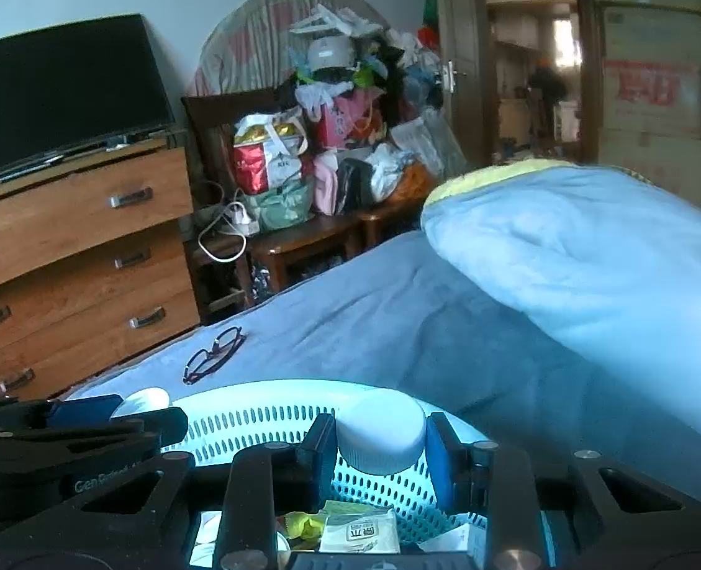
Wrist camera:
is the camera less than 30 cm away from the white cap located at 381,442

Yes.

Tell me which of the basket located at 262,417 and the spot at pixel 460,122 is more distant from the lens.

The spot at pixel 460,122.

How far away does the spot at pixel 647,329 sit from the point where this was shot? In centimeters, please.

50.6 cm.

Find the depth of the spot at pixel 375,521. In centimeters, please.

30.7 cm.

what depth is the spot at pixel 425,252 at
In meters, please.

1.028 m.

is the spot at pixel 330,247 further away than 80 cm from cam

Yes.

